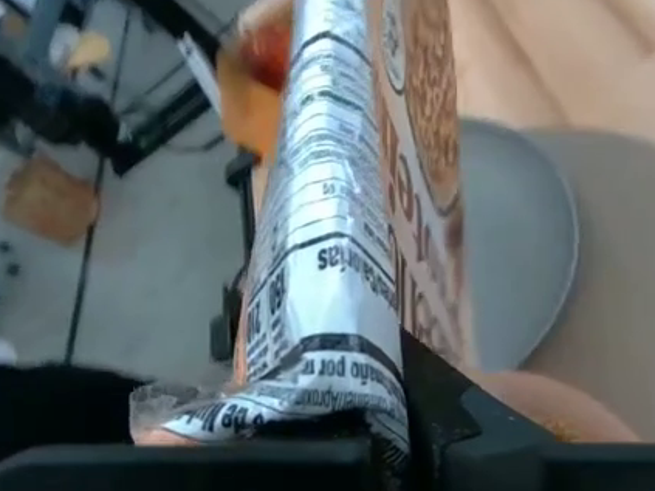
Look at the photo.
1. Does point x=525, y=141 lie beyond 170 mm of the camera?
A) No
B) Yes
B
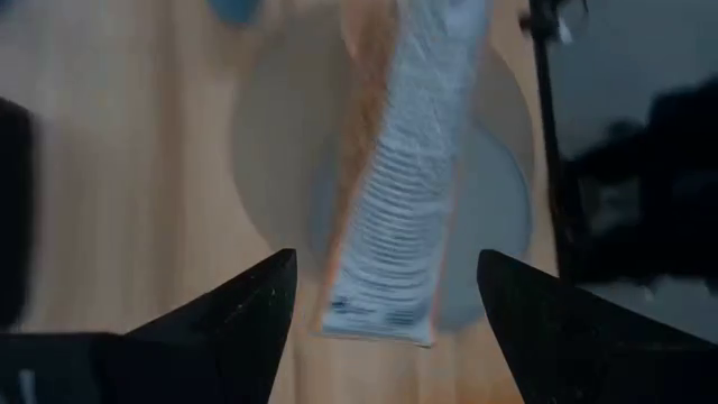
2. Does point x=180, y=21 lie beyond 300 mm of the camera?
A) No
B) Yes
B
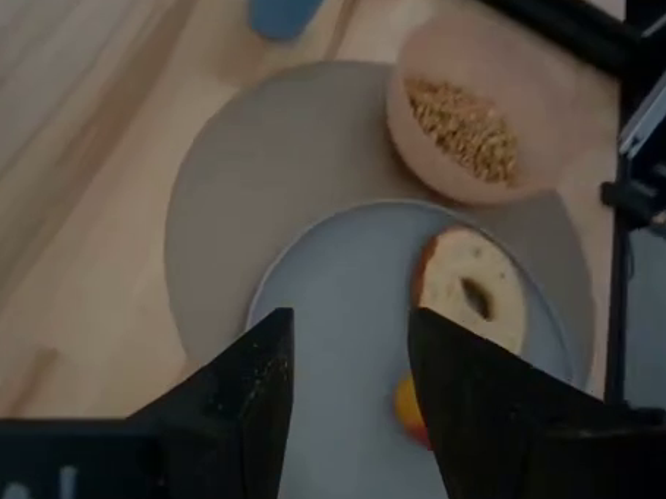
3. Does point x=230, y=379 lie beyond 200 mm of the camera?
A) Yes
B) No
B
